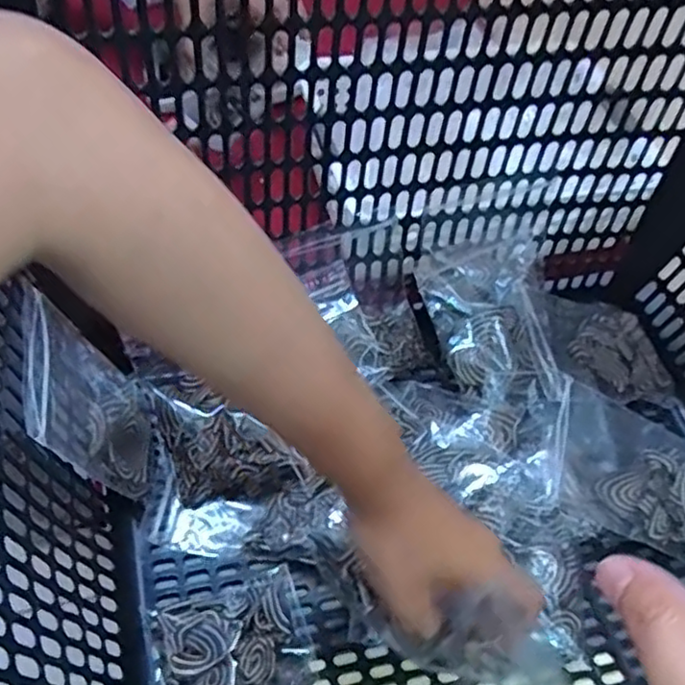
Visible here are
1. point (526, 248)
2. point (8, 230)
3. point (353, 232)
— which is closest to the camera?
point (8, 230)

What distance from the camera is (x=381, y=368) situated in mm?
503

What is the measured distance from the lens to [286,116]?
1.344 feet

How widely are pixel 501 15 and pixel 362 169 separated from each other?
0.378 ft

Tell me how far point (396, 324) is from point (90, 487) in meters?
0.26

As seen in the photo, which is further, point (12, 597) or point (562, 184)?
point (562, 184)

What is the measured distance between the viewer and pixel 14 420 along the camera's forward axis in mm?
309

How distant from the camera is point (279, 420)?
9.58 inches

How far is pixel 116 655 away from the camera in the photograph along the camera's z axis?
352 millimetres

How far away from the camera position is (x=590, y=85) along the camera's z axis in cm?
45.7

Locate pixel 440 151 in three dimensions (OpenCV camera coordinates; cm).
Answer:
(6.4, -12.5, 46.0)

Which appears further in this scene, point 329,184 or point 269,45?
point 329,184

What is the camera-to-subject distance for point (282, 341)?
22.8cm

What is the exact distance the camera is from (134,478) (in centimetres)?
41.7

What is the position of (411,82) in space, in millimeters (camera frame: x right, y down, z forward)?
(40, -154, 419)

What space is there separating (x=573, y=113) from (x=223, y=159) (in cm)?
23.5

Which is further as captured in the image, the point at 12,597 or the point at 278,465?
the point at 278,465

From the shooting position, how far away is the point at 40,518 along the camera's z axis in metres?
0.31

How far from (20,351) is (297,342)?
187 millimetres

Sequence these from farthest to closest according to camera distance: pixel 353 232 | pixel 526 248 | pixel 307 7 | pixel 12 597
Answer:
pixel 526 248
pixel 353 232
pixel 307 7
pixel 12 597

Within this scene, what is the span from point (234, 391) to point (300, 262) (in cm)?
26.7

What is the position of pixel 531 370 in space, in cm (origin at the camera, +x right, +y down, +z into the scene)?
(14.0, 2.3, 50.2)

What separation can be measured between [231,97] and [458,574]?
0.29 m
